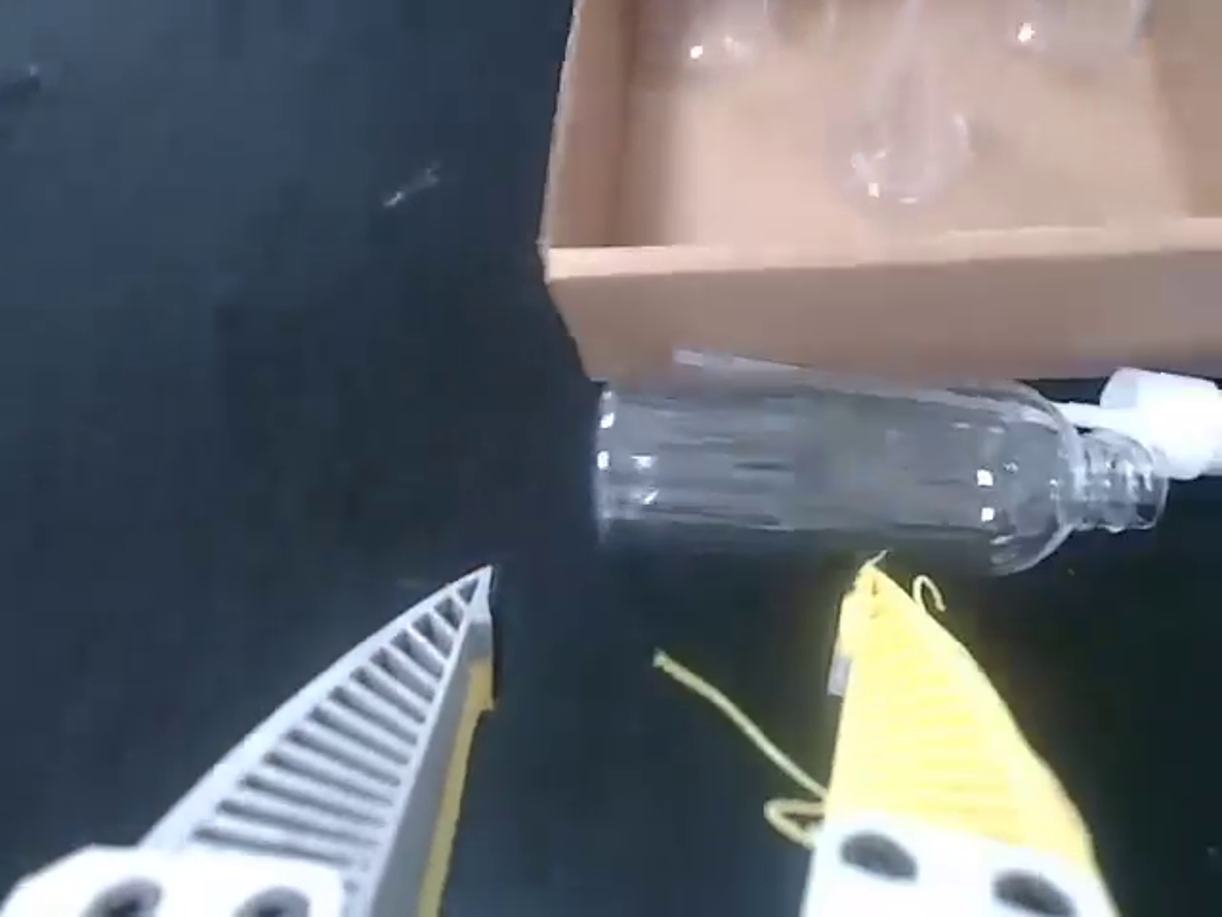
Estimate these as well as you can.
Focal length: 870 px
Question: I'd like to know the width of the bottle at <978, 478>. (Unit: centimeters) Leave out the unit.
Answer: 3.8

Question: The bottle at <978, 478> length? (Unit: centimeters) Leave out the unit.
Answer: 12.4

